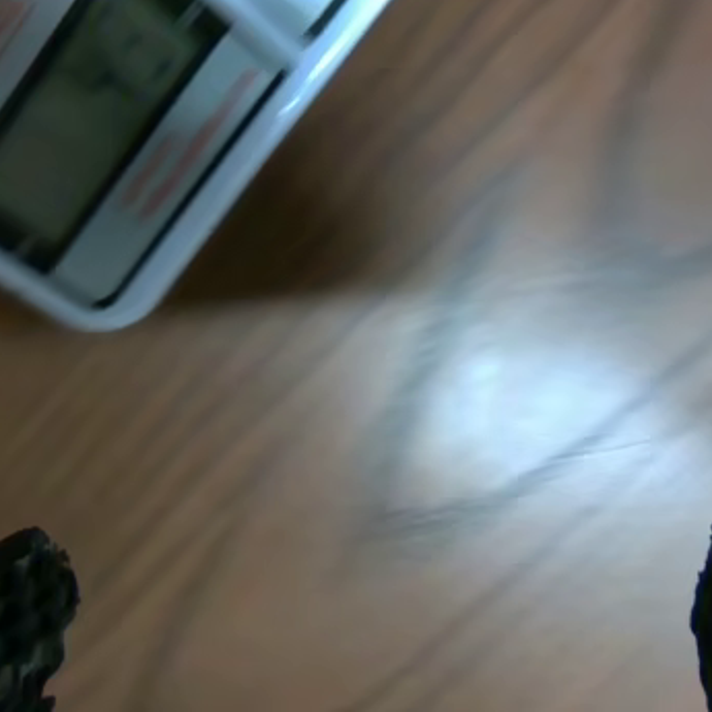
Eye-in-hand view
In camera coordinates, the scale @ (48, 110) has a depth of 0.134 m.
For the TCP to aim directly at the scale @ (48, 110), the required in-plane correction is 0.068 m left and 0.055 m up.
